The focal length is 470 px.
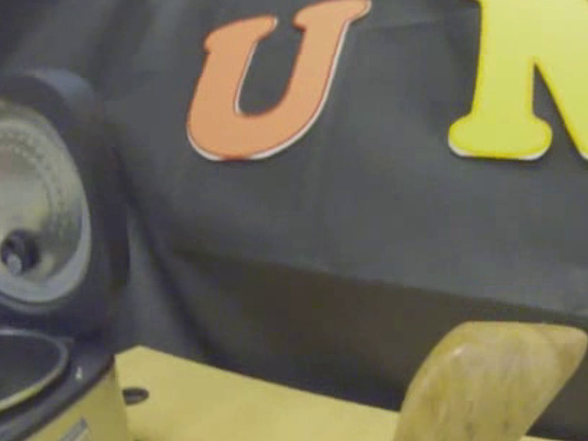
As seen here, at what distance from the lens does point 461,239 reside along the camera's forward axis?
511 mm

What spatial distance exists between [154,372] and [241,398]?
18.4 cm

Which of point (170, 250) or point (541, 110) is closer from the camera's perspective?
point (541, 110)

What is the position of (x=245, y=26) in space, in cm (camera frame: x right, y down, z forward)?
(-10.7, -40.1, 79.1)

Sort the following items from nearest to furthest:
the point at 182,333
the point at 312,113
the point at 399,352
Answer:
the point at 399,352, the point at 312,113, the point at 182,333

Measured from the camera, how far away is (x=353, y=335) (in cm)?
59.9

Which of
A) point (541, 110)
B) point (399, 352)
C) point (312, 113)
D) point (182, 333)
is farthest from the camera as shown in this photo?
point (182, 333)

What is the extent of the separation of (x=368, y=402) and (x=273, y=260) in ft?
0.864

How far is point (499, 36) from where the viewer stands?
50.5cm

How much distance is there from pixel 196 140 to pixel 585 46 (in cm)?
61.1

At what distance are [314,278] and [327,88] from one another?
0.304 m

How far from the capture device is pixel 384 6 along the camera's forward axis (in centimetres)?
62.4

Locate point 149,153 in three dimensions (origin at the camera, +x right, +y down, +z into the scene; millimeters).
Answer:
(-289, -166, 918)

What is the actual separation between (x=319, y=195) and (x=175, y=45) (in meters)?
0.560

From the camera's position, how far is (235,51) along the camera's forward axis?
79.5cm

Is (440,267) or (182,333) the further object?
(182,333)

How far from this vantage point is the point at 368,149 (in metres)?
0.604

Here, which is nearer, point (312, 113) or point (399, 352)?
point (399, 352)

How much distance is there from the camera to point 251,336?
0.718 m

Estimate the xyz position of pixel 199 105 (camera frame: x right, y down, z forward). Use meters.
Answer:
(-0.175, -0.241, 0.830)

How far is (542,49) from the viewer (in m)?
0.468

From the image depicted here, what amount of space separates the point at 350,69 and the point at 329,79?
0.116 ft

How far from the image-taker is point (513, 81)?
0.490m
